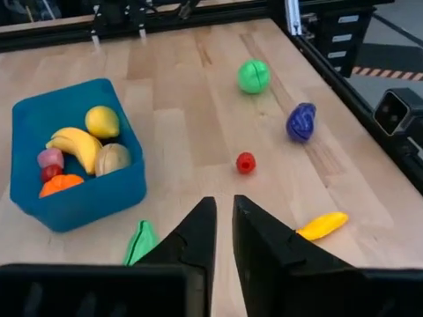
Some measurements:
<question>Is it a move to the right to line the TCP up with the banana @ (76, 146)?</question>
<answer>no</answer>
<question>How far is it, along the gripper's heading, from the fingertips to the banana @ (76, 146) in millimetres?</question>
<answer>234 mm</answer>
